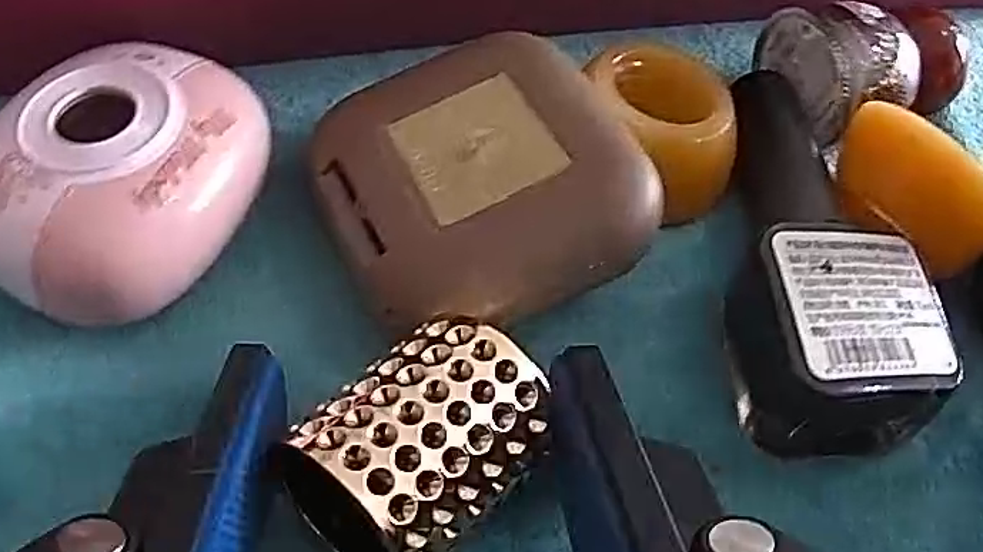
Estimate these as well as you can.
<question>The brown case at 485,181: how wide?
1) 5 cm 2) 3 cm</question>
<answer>1) 5 cm</answer>
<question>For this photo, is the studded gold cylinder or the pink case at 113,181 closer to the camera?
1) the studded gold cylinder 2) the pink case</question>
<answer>1) the studded gold cylinder</answer>
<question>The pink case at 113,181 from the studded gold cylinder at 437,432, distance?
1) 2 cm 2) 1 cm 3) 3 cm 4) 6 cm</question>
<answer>4) 6 cm</answer>
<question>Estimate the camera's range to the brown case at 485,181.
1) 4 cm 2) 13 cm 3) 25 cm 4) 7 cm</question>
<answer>2) 13 cm</answer>
